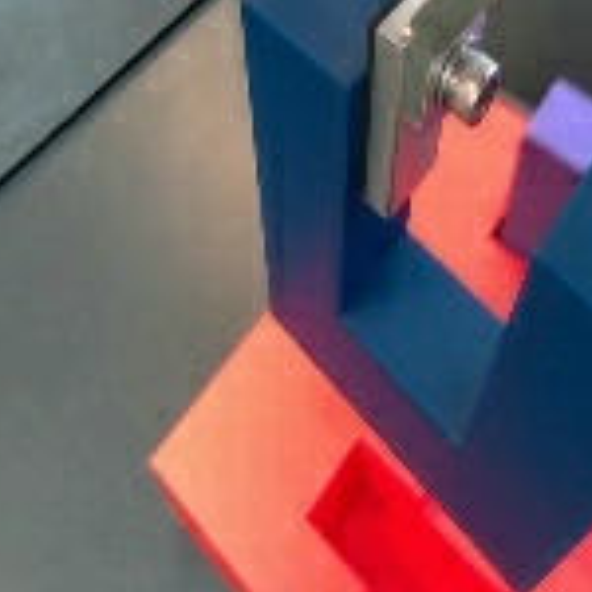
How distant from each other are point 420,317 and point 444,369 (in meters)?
0.013

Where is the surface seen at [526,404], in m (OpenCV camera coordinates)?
(0.047, 0.017, 0.127)

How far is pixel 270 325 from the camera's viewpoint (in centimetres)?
28.8

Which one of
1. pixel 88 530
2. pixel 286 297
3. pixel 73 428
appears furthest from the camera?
pixel 73 428

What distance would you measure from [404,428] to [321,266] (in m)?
0.046

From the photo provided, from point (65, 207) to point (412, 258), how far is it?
28.6 centimetres

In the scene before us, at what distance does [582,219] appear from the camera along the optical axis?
104 millimetres

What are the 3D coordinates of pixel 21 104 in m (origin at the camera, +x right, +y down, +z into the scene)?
(-0.185, -0.097, 0.412)

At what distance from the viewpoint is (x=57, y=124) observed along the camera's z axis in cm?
42.3

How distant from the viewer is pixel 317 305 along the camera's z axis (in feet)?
0.598

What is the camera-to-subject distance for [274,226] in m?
0.176

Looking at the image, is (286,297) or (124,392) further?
(124,392)

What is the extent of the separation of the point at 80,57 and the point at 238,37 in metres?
0.114

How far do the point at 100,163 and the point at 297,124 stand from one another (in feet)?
1.008

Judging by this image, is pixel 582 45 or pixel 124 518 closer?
pixel 124 518

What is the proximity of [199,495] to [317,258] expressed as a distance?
0.404 feet

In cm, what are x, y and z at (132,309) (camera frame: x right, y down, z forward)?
(-9.6, 0.6, 36.2)

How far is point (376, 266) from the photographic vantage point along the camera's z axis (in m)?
0.178

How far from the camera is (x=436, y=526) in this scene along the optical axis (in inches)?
9.75

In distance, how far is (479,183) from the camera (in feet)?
1.028

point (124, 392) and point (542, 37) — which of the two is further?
point (542, 37)

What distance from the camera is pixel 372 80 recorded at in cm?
12.1

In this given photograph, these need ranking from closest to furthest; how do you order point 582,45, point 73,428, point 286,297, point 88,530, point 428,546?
1. point 286,297
2. point 428,546
3. point 88,530
4. point 73,428
5. point 582,45
